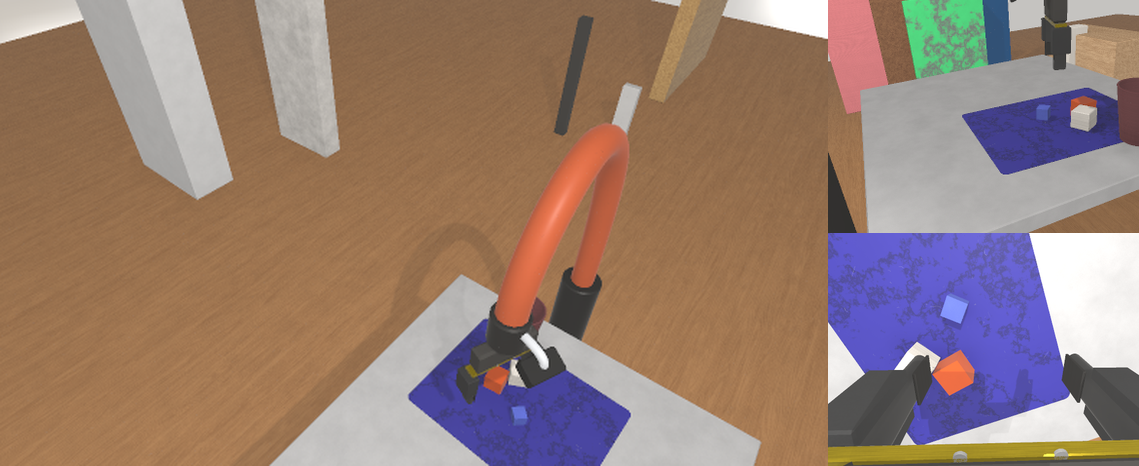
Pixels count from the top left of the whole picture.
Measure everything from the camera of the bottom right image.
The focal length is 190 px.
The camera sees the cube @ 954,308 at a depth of 0.213 m.
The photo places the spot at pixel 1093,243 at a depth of 0.209 m.
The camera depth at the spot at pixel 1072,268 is 0.219 m.
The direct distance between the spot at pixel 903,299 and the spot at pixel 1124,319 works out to 0.282 m.
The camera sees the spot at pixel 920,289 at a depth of 0.229 m.
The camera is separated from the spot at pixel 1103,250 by 0.212 m.
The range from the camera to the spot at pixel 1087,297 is 0.231 m.
